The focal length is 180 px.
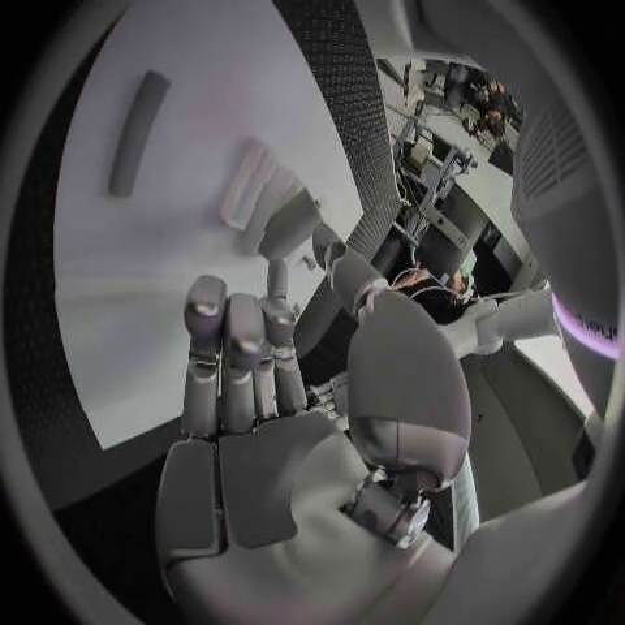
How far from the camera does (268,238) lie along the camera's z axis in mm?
142

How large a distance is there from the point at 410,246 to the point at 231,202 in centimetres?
119.2

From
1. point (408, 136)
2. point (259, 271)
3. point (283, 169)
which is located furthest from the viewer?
point (408, 136)

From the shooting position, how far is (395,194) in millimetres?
406

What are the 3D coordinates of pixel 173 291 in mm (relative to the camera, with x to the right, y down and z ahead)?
(-110, -14, 119)

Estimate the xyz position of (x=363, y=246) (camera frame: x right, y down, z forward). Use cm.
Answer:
(16.0, -15.1, 47.6)

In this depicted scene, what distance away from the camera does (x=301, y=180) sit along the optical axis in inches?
6.17

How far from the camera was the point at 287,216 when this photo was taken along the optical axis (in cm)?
14.0

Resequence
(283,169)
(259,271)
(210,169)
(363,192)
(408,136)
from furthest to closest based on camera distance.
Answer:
(408,136), (363,192), (259,271), (283,169), (210,169)

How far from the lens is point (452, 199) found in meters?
0.868

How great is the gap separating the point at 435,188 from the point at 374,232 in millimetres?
852

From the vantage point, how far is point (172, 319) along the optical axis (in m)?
0.133

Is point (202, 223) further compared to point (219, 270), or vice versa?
point (219, 270)

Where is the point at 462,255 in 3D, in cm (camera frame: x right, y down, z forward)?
(101.8, -29.8, 86.8)

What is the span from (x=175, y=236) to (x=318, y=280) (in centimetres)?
27.7

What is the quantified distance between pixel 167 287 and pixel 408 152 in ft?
4.683

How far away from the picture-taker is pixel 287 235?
0.471ft

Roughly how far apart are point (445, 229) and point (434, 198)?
196 mm

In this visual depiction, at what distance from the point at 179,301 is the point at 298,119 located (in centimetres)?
15.9

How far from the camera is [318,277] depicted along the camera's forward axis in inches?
13.35

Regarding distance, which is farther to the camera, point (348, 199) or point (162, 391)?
point (348, 199)

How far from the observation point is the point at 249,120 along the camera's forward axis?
0.284 ft

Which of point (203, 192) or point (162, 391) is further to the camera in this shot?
point (162, 391)
